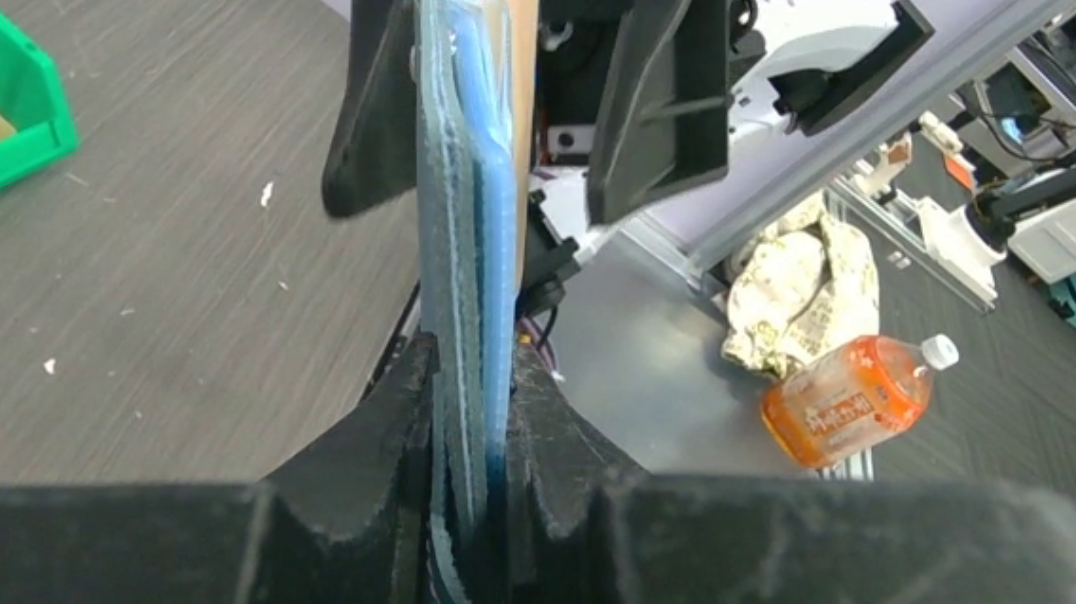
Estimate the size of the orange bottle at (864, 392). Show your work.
Physical span ≈ 20.2 cm
Edges: (778, 439), (953, 345)
Span in pixels = sqrt((953 - 778)^2 + (439 - 345)^2) = 199 px
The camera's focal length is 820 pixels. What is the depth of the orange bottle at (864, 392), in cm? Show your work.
Depth = focal length * physical span / span in pixels = 820 * 20.2 / 199 = 83.2 cm
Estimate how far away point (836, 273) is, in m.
0.991
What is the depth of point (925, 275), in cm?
137.8
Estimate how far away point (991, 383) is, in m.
3.502
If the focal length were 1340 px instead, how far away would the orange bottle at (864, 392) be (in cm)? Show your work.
Depth = focal length * physical span / span in pixels = 1340 * 20.2 / 199 = 136.0 cm
